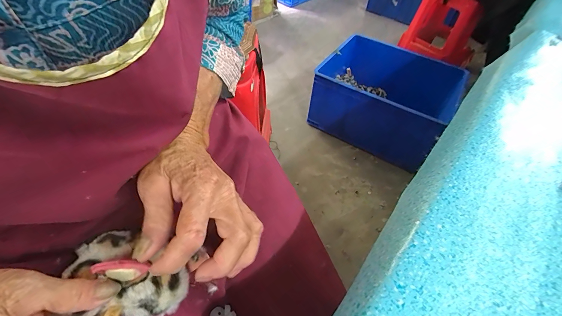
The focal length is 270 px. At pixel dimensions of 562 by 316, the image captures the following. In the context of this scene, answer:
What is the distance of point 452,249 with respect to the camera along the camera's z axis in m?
0.159

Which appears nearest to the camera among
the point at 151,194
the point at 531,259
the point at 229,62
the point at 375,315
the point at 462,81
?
the point at 375,315

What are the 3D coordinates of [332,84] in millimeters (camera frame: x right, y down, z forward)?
(211, -301, 1085)

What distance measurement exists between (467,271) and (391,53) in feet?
4.482

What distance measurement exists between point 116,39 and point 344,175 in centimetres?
106.7

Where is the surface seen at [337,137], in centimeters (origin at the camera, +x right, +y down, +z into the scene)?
(27.4, -9.7, 128.0)

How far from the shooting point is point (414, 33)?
56.45 inches

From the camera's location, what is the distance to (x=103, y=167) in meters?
0.189

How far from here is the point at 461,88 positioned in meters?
1.085

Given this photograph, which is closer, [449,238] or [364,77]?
[449,238]

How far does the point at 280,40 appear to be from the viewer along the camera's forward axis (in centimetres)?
177.4

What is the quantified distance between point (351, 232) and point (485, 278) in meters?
0.871

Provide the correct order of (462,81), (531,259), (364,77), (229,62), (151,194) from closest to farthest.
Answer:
(531,259) → (151,194) → (229,62) → (462,81) → (364,77)

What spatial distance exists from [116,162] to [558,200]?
1.032ft

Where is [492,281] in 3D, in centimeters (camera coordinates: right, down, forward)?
(11.8, 6.9, 14.8)

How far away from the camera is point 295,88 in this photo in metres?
1.429

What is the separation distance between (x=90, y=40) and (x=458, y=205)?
0.256 metres

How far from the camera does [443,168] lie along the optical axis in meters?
0.208

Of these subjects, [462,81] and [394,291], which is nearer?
[394,291]

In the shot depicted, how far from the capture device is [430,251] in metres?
0.157

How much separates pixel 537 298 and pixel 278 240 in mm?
217

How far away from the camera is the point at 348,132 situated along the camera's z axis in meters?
1.232

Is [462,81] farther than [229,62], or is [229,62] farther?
[462,81]
